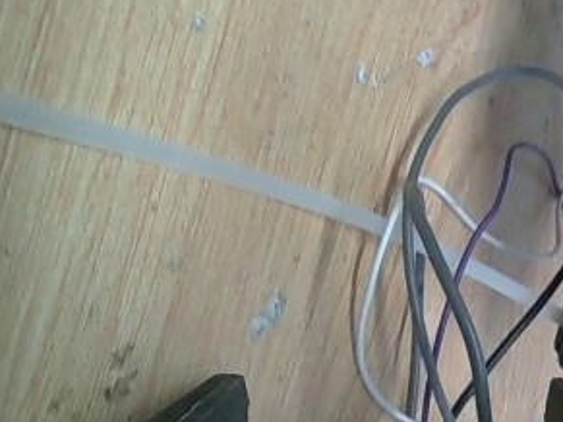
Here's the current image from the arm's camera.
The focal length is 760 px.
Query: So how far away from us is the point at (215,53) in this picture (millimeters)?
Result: Approximately 155mm.
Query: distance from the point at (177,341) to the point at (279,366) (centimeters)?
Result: About 3.1cm.
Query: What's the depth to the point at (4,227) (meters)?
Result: That's 0.126m.
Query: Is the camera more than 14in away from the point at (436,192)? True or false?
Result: False.
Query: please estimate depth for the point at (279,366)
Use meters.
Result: Its depth is about 0.173m.
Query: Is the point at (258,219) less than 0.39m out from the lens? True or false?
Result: True.
